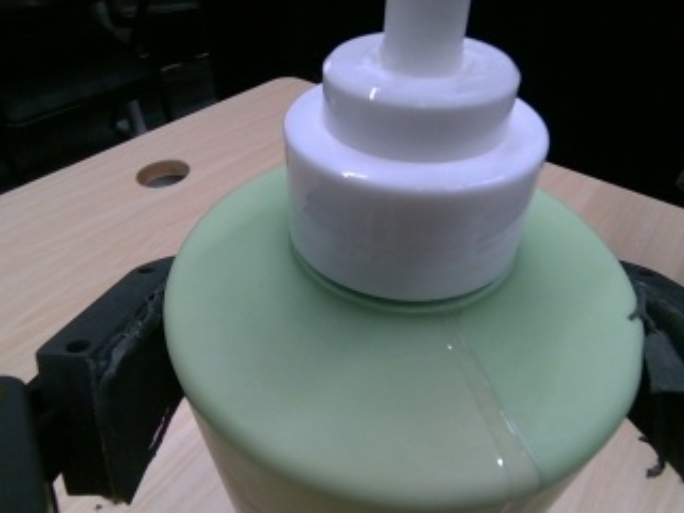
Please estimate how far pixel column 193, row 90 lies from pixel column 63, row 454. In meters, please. 2.263 meters.
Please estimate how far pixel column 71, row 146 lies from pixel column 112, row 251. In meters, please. 1.626 meters.
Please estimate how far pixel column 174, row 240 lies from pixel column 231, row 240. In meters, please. 0.315 meters.
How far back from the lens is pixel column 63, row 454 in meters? 0.065 meters.
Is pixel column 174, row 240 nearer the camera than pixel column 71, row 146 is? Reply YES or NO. YES.
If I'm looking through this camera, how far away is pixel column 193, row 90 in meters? 2.096 meters.
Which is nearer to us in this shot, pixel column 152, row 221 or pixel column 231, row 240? Pixel column 231, row 240.
